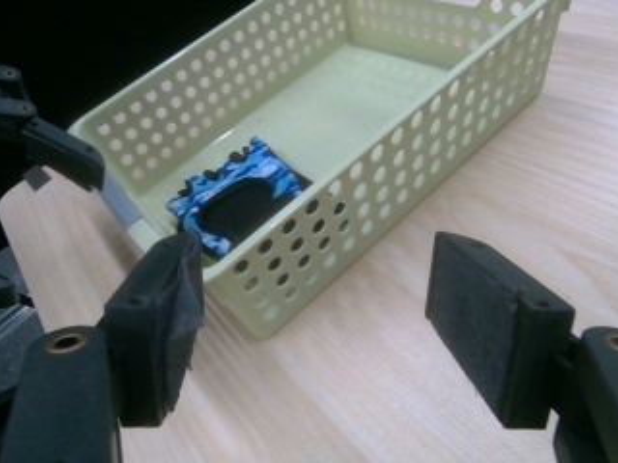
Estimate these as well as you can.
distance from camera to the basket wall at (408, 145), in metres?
Looks like 0.230 m.
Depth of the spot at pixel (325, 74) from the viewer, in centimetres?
Roughly 40.4 cm.
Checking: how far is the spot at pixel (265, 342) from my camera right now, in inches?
Roughly 9.6 in from the viewpoint.
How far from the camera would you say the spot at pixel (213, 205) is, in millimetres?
287 mm from the camera.
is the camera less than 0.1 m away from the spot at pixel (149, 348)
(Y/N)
Y
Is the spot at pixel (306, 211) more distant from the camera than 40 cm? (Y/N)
N
